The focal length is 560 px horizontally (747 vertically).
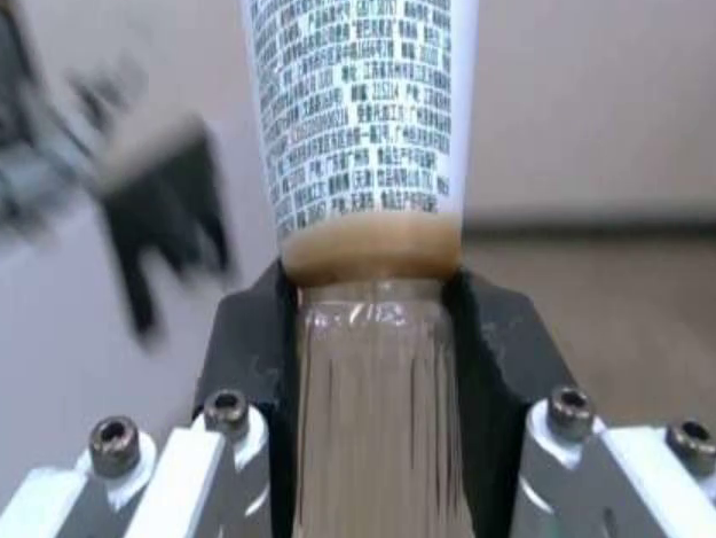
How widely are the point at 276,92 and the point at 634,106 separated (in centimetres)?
124.8

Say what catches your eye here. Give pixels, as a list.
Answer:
- bottle (361, 90)

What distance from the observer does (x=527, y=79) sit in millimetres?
1264

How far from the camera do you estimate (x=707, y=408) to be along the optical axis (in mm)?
889

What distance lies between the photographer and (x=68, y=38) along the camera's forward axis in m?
1.842

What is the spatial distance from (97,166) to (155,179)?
1.014 feet

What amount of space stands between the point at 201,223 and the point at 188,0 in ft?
2.322

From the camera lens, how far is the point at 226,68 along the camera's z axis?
1596mm

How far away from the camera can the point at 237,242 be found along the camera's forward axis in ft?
3.997

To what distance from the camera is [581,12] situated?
117.2cm

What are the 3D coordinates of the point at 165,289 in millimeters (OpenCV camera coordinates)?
(-371, 30, 1041)

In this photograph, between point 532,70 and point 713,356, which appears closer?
point 713,356

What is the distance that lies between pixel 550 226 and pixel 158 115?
1205mm

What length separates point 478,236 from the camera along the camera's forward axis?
4.740 ft

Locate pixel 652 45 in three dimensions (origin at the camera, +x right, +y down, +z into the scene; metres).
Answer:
(0.573, -0.327, 1.141)

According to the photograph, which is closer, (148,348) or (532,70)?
(148,348)

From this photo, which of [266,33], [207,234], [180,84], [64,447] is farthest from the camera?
[180,84]

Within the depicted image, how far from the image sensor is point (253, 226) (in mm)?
1265
